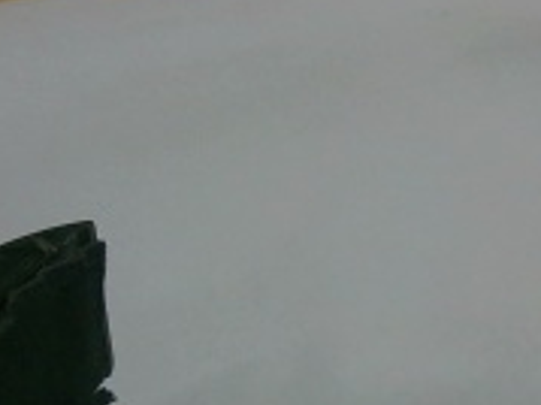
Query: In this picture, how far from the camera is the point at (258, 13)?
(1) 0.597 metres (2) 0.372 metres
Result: (2) 0.372 metres
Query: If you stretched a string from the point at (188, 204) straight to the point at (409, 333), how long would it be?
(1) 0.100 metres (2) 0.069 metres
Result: (1) 0.100 metres
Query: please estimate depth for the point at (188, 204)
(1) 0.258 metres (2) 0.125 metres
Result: (1) 0.258 metres
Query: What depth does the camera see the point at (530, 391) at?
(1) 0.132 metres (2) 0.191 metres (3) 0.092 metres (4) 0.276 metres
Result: (2) 0.191 metres
